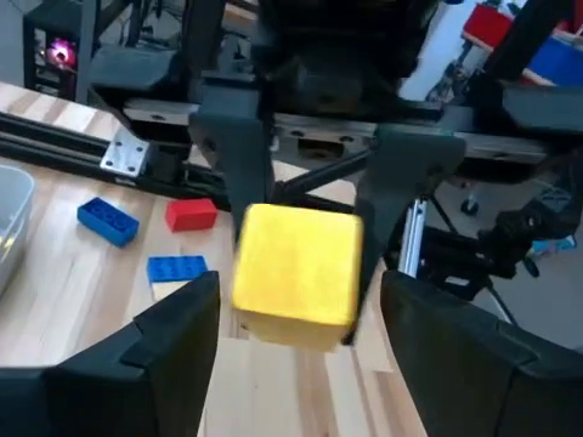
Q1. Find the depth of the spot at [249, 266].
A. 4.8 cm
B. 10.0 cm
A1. B

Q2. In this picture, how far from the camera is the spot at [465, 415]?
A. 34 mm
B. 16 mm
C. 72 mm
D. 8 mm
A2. C

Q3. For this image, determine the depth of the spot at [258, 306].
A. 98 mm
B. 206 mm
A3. A

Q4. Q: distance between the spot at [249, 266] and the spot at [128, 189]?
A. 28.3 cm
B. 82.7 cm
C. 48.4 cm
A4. C

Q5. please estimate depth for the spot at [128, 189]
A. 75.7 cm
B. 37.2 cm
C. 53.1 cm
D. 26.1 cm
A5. C

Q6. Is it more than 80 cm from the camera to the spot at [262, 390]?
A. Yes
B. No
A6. B

